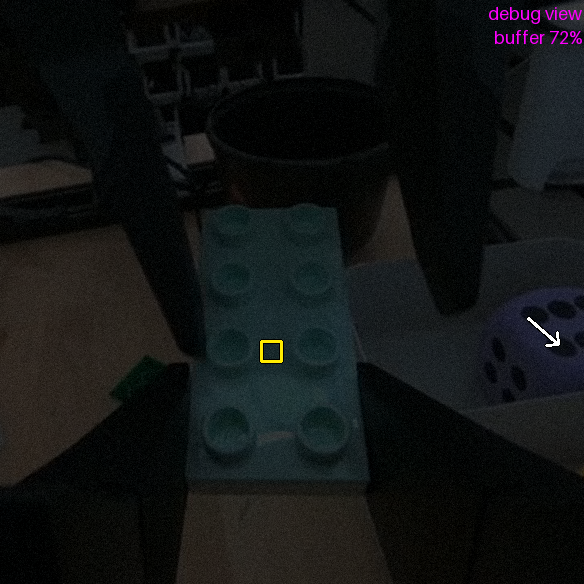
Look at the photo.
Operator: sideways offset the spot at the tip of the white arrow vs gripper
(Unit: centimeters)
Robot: 20.1 right
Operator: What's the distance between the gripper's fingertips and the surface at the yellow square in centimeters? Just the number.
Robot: 1.0
